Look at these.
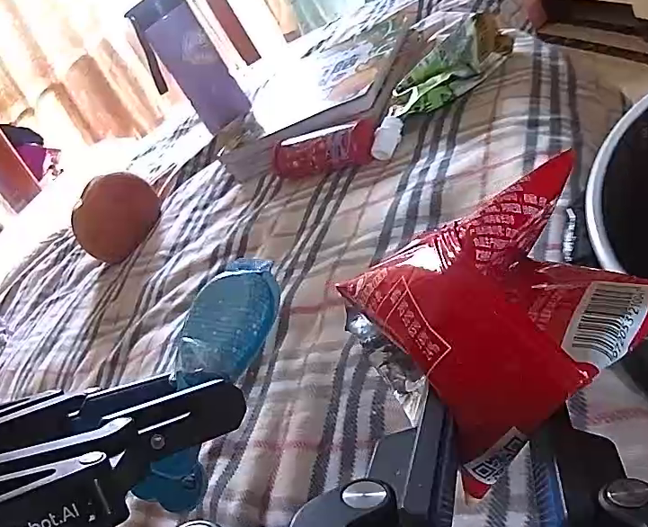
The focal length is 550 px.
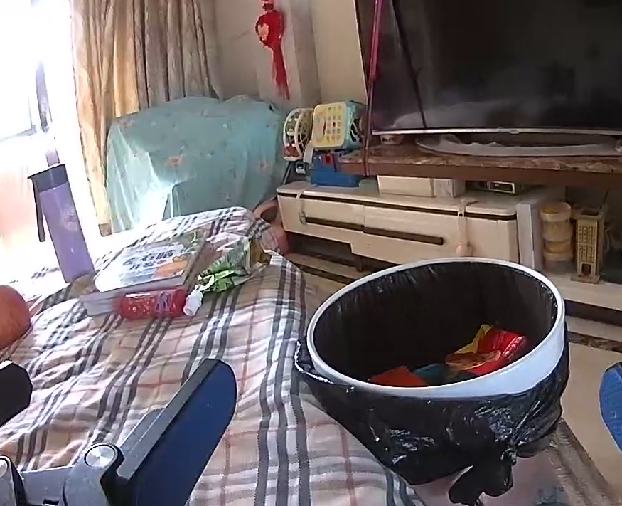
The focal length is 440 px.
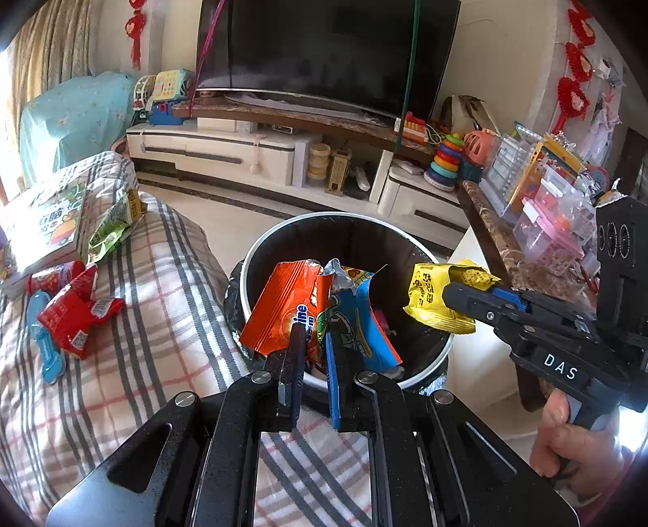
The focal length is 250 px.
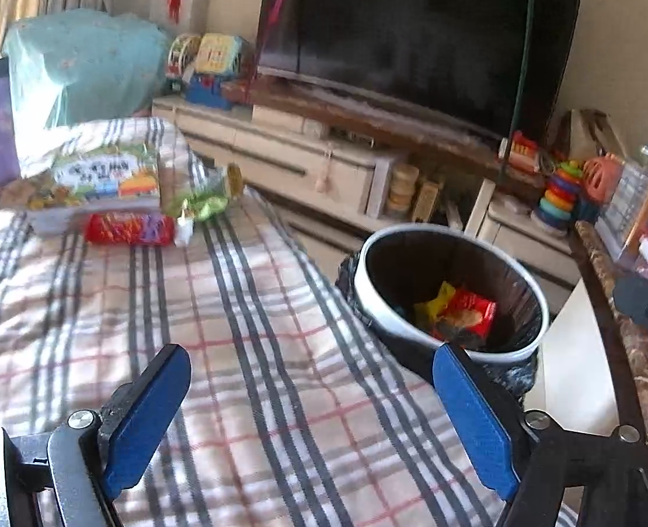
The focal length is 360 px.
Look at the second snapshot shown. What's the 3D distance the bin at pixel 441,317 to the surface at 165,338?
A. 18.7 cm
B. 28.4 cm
B
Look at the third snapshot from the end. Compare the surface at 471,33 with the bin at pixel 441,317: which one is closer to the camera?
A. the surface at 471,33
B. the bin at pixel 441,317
B
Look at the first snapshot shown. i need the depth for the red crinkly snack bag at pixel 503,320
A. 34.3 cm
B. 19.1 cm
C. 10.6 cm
C
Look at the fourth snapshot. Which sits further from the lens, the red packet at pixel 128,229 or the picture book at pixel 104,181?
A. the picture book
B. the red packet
A
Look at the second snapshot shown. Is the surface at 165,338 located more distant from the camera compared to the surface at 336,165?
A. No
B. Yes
A
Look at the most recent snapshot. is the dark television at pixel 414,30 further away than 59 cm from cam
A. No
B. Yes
B
